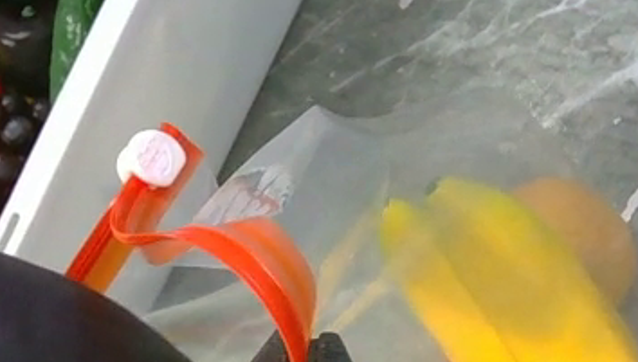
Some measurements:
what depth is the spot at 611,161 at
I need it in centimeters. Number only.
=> 38.1
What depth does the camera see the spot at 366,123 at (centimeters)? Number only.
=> 45.5
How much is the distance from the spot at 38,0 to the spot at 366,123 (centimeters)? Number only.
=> 21.1
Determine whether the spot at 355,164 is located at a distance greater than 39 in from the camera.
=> nope
